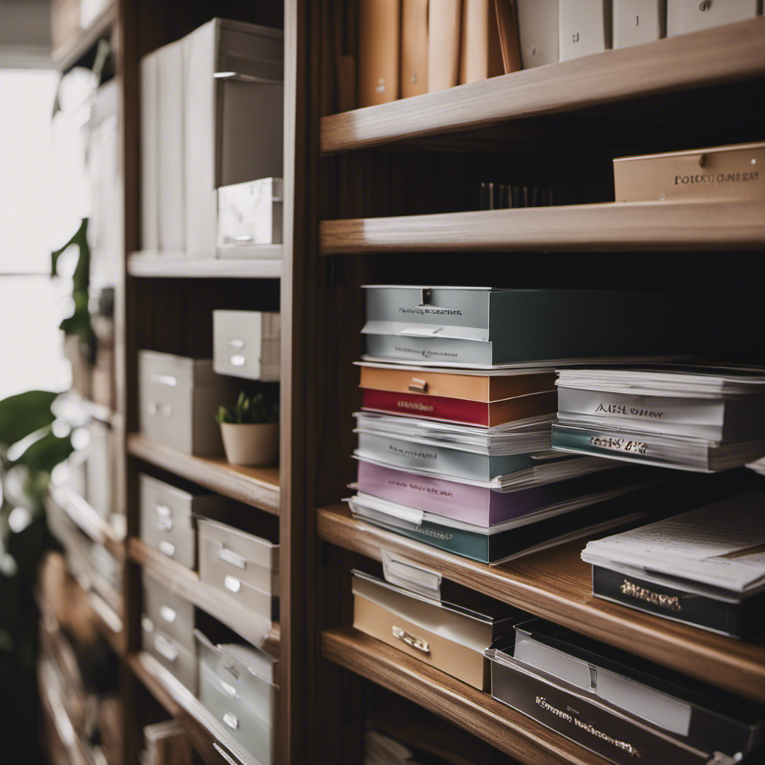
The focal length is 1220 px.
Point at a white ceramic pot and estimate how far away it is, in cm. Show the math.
Position in the image: (251, 443)
Edge pixels: (223, 441), (279, 445)
Size in pixels = √((279 - 223)² + (445 - 441)²) = 56 px
True size ≈ 7.5 cm
Distance = focal length · true size / size in pixels = 1220 · 7.5 / 56 = 163.4 cm
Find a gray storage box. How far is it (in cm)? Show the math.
Position in the image: (513, 324)
Edge pixels: (367, 324), (683, 324)
Size in pixels = 683 - 367 = 316 px
True size ≈ 34.3 cm
Distance = focal length · true size / size in pixels = 1220 · 34.3 / 316 = 132.4 cm
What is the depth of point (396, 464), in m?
1.366
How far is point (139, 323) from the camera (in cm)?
190.8
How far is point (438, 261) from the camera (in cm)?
154.1
